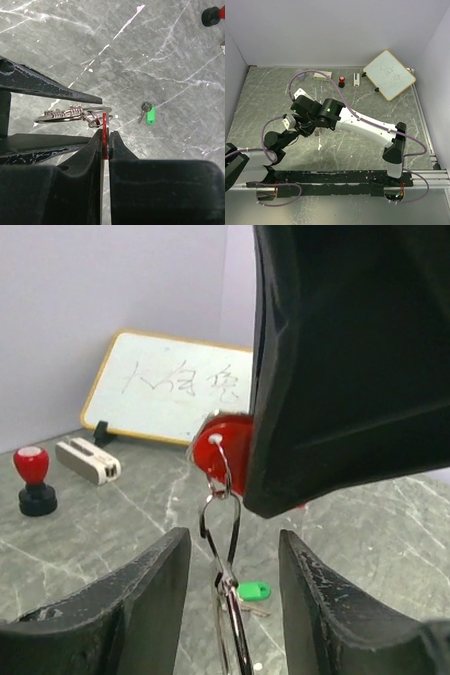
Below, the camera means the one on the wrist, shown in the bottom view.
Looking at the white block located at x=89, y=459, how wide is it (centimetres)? Close to 4.4 cm.
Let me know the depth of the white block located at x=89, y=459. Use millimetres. Roughly 565 mm.
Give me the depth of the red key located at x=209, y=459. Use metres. Somewhere near 0.124 m.
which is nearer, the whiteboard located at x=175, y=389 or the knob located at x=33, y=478 Closer: the knob
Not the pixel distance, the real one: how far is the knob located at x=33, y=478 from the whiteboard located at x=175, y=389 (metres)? 0.289 m
